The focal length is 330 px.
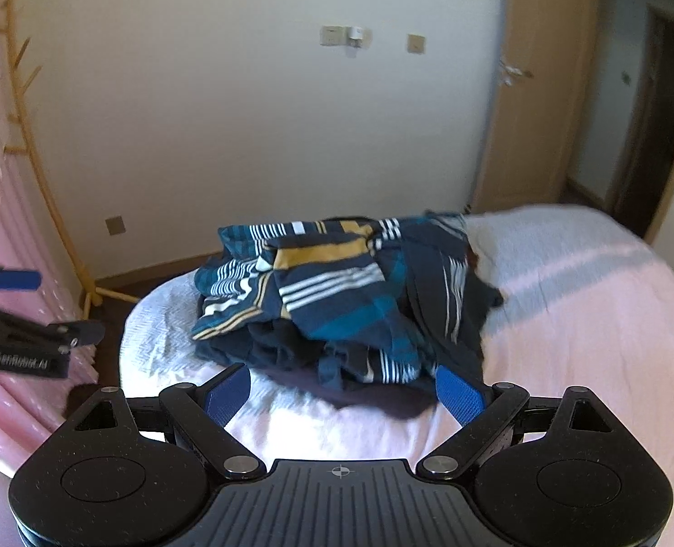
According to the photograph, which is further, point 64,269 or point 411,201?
point 411,201

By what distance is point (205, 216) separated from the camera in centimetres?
159.9

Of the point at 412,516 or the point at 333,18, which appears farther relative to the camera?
the point at 333,18

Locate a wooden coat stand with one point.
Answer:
(44, 187)

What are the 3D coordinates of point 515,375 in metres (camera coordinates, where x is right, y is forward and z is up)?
(0.332, 0.545, -0.186)

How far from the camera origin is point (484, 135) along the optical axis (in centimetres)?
172.5

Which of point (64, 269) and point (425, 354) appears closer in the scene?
point (425, 354)

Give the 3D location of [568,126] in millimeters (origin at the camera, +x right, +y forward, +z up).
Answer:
(1514, 1674, 973)

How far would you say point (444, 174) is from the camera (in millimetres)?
1836

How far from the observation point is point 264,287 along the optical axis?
478 mm

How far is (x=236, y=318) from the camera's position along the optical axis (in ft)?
1.572

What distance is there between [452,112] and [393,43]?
511 mm

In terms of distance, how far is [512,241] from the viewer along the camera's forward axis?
77.9cm

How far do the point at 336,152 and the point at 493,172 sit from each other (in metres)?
0.950

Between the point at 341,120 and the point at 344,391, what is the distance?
1.371 meters

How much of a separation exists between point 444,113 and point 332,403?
5.360ft

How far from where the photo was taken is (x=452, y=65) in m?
1.421

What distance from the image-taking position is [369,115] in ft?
4.977
